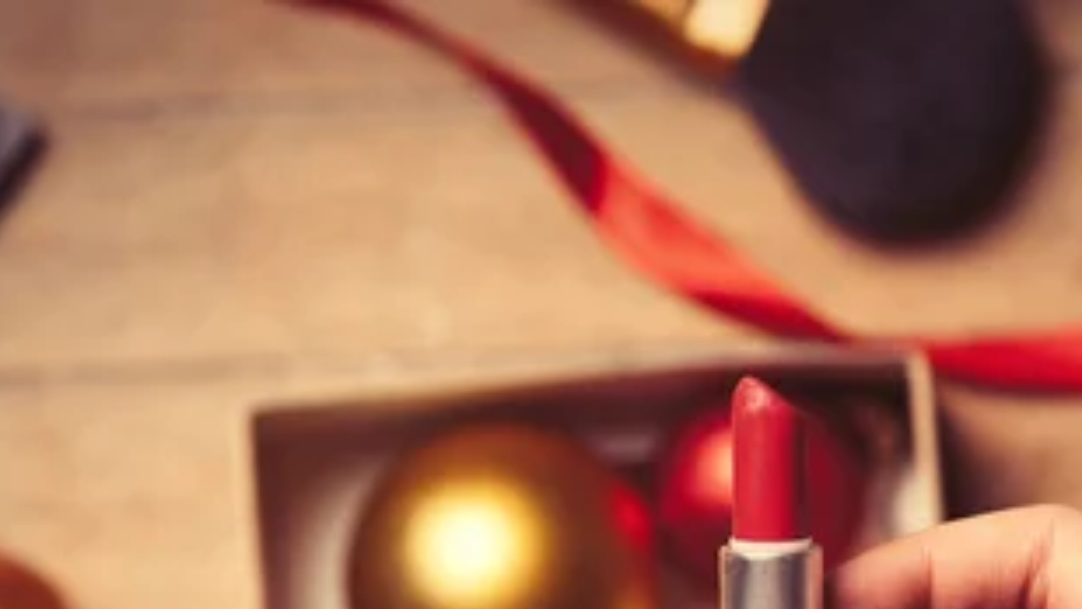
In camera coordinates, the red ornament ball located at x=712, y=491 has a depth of 520 mm.
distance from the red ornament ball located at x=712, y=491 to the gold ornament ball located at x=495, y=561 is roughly 44 mm
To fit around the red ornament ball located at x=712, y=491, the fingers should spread 39 mm.
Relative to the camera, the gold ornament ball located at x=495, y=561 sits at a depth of 506 mm.
